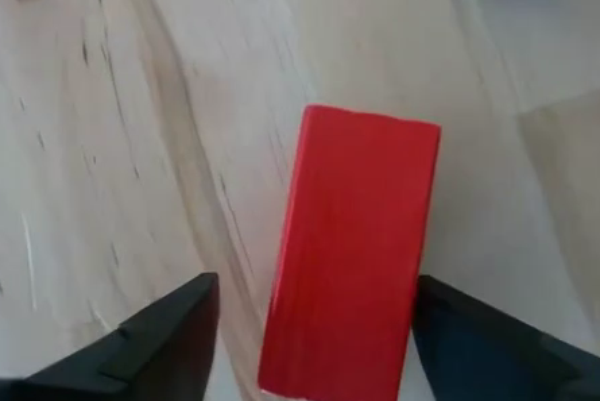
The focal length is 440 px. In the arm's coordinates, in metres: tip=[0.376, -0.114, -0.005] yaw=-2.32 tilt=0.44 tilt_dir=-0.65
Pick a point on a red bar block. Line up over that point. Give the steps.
Red bar block: at (364, 166)
Spot straight below the gripper: (322, 296)
Error right in the image ≈ 0.008 m
Error up in the image ≈ 0.028 m
Image right, in the arm's axes = (cos(yaw), sin(yaw)) = (cos(-2.32), sin(-2.32)) = (-0.681, -0.732)
Image up, in the arm's axes = (-sin(yaw), cos(yaw)) = (0.732, -0.681)
Move = error right × image right + error up × image up = 0.008 × (-0.681, -0.732) + 0.028 × (0.732, -0.681) = (0.015, -0.025) m
New position = tip + move = (0.376, -0.114) + (0.015, -0.025) = (0.391, -0.139) m
Distance to move = √(0.015² + (-0.025)²) = 0.029 m
Lined up to begin with (within 0.02 m)? 0.029 ≥ 0.02, so no
